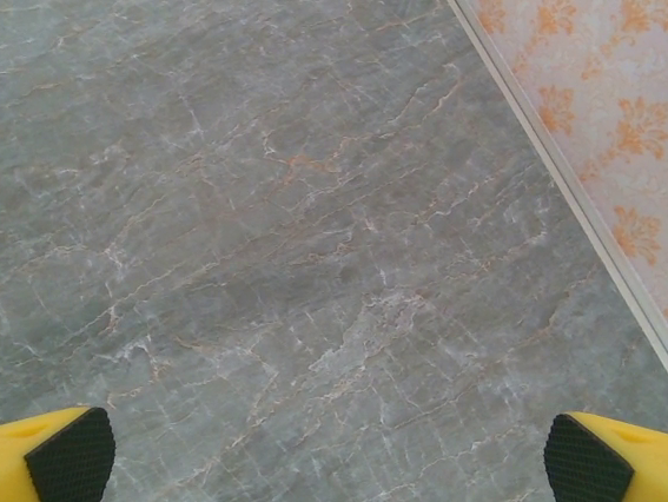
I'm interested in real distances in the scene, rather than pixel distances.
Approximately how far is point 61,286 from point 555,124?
465 millimetres

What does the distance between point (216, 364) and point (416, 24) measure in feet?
1.204

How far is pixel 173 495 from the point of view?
0.271 meters

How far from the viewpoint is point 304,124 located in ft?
1.276

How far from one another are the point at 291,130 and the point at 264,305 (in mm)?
153

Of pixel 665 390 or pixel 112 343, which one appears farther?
pixel 665 390

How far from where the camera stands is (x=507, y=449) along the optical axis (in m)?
0.303

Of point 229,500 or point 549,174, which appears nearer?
point 229,500

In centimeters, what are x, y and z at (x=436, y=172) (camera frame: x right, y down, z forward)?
(8.5, -6.5, 38.4)

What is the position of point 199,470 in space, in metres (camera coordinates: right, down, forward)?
(-0.082, 0.135, 0.278)

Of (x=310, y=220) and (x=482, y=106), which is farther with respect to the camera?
(x=482, y=106)

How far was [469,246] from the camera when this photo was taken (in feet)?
1.180

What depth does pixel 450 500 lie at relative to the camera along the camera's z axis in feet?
0.941

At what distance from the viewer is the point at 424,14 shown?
45.7 centimetres

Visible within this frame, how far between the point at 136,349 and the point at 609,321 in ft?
1.127

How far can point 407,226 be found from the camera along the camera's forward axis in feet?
1.183

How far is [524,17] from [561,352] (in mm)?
340

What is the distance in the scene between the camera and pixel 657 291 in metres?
0.401

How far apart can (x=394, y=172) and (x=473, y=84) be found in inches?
5.10

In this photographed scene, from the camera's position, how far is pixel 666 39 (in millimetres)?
344

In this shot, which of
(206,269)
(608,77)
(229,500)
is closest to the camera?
(229,500)

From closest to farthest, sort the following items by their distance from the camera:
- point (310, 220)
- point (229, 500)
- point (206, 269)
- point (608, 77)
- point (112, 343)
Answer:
1. point (229, 500)
2. point (112, 343)
3. point (206, 269)
4. point (310, 220)
5. point (608, 77)

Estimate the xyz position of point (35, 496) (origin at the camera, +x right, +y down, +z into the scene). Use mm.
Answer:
(-47, 39, 70)
